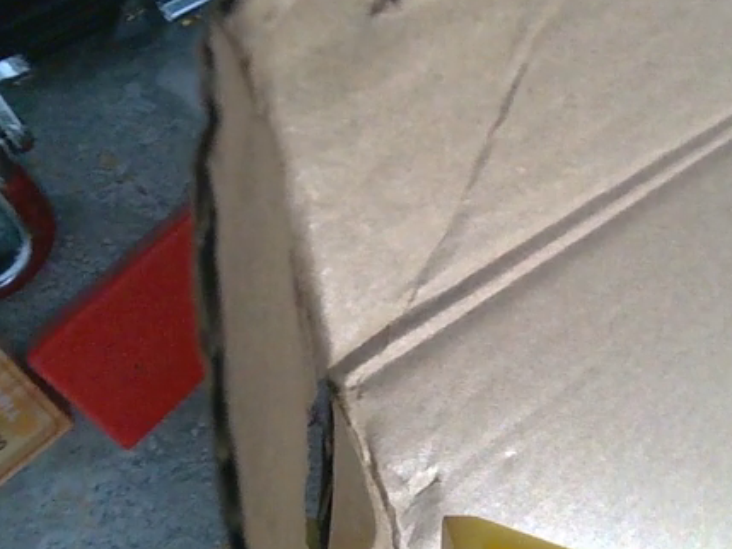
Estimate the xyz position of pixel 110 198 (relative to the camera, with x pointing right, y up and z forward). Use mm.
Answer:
(-63, 19, 167)

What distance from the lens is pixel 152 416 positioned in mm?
144

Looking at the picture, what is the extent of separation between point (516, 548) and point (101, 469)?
126 millimetres

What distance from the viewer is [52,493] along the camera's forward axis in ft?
0.535

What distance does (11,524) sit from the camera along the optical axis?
159 millimetres

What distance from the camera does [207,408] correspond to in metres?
0.179

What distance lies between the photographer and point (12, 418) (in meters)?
0.145

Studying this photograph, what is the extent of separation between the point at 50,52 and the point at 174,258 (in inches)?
1.85

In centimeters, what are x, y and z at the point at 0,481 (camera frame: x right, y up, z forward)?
(-8.0, -4.5, 14.5)

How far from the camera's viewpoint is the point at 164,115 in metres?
0.172

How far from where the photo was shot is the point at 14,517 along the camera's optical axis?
0.160m

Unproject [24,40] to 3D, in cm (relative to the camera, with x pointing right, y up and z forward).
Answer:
(-6.1, 4.2, 12.1)

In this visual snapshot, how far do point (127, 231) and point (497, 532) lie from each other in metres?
0.123

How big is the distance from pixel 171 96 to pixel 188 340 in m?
0.066

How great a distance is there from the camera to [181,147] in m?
0.174

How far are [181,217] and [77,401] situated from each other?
0.146 ft

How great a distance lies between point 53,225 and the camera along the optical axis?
14.8 centimetres

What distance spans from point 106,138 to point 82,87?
0.042 feet
